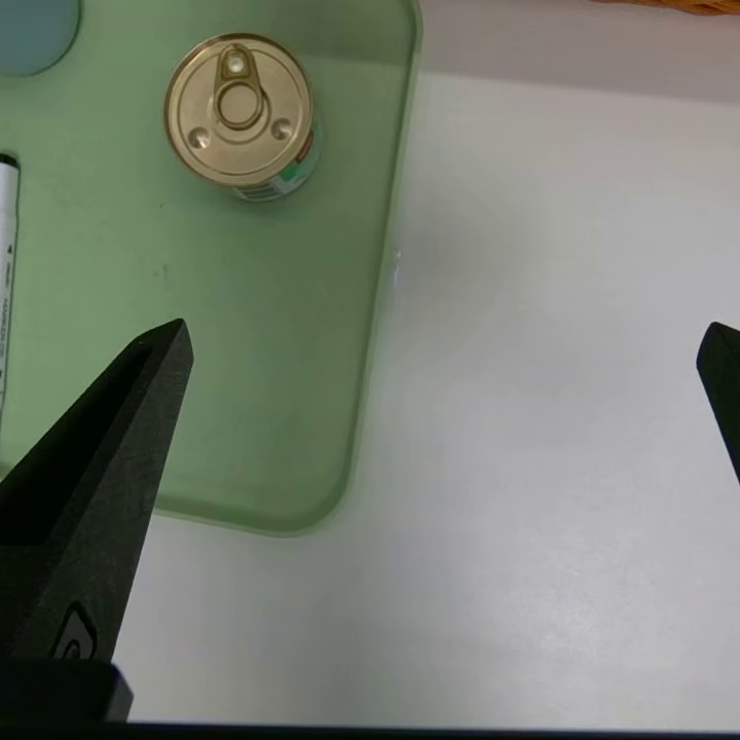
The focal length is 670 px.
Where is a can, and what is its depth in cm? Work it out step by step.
Position in the image: (244, 130)
Opposite edges: (210, 181), (284, 48)
Apparent span = √((284 - 210)² + (181 - 48)²) = 152 px
Real span ≈ 6.4 cm
Distance = focal length × real span / apparent span = 670 × 6.4 / 152 = 28.2 cm
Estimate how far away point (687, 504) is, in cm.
30.1
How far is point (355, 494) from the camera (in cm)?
31.7
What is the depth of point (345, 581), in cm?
31.7
